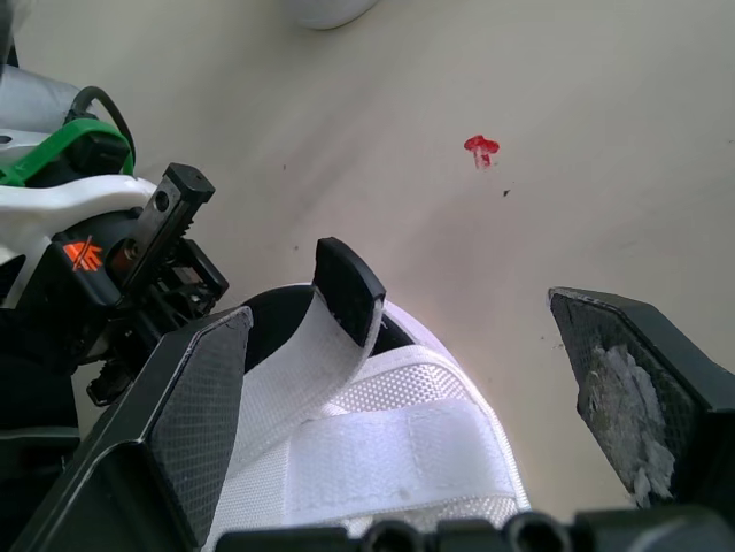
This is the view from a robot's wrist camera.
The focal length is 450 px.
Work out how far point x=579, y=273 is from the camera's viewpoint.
about 0.131 meters

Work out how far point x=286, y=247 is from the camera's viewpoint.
about 0.199 meters

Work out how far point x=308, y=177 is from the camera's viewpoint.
about 0.201 meters

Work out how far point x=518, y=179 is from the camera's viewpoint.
about 0.149 meters

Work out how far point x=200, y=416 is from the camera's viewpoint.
about 0.073 meters

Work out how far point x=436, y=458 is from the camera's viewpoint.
about 0.114 meters

